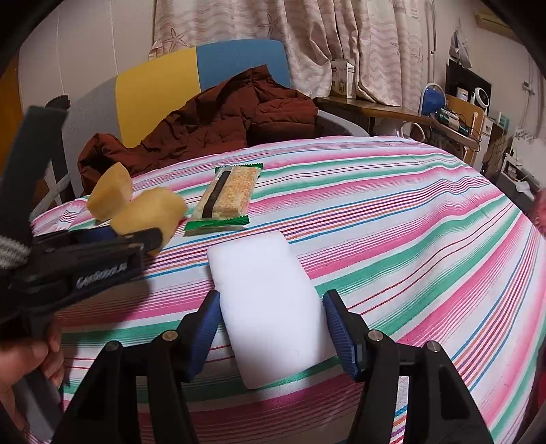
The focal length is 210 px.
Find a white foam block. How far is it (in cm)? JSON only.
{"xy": [273, 315], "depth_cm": 10.7}
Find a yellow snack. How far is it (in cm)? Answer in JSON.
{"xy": [160, 208], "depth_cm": 17.2}
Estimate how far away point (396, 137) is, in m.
0.402
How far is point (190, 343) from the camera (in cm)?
7.1
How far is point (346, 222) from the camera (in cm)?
18.9
